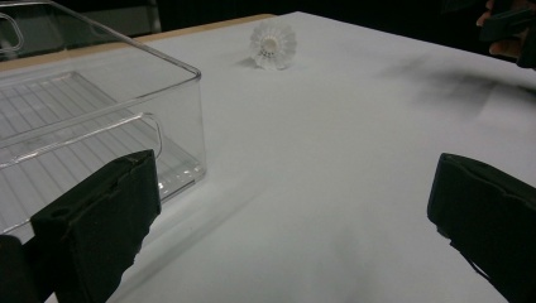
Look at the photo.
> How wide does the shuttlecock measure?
~60 mm.
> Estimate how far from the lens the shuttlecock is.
~370 mm.
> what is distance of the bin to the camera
~118 mm.
